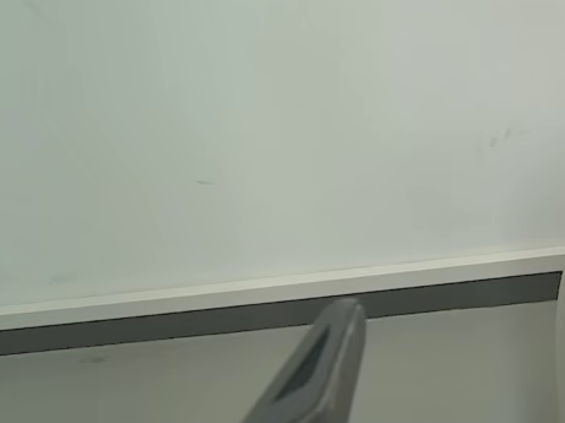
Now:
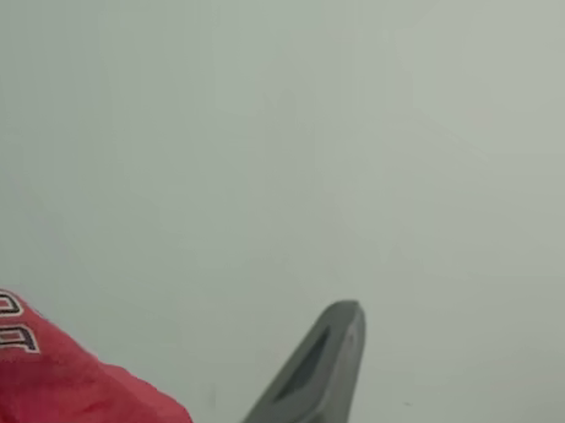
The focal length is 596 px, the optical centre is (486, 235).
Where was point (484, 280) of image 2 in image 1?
out of view
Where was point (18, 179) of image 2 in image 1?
out of view
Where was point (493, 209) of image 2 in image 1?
out of view
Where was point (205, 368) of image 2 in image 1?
out of view
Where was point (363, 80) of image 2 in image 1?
out of view
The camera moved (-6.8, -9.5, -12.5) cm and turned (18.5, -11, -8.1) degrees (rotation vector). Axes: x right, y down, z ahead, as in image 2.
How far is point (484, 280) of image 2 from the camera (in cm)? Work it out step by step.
In image 1: out of view, so can't triangulate
Depth ≈ 63.9 cm
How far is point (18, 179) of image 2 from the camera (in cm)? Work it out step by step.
In image 1: out of view, so can't triangulate
Depth ≈ 69.3 cm
